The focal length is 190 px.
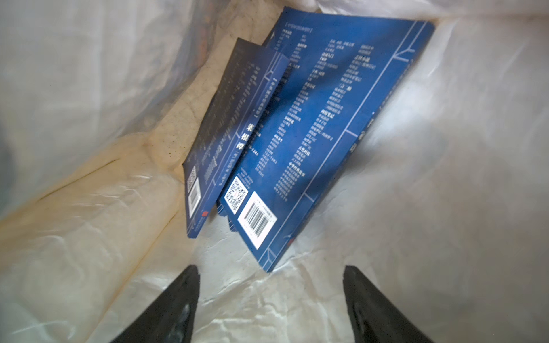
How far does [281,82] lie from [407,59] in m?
0.100

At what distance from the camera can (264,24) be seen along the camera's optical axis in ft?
0.731

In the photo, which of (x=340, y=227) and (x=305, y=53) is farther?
(x=305, y=53)

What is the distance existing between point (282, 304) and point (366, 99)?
0.493 ft

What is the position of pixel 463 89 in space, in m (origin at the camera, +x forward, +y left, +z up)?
(0.115, -0.112, 0.045)

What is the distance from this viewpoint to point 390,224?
0.420 feet

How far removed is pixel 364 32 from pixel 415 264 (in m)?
0.153

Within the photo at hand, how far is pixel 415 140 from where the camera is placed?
0.127 m

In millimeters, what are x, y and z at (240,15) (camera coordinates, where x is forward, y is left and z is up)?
(224, 40, 172)

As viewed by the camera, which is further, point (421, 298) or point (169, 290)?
point (421, 298)

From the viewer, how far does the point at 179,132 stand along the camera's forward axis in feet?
0.844

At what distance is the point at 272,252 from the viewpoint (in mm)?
159

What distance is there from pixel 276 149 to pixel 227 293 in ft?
0.392

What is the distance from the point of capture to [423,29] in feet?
0.404

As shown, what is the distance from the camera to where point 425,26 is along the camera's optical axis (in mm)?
123

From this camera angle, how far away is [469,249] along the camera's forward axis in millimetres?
105

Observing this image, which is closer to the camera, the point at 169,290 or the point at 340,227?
the point at 169,290
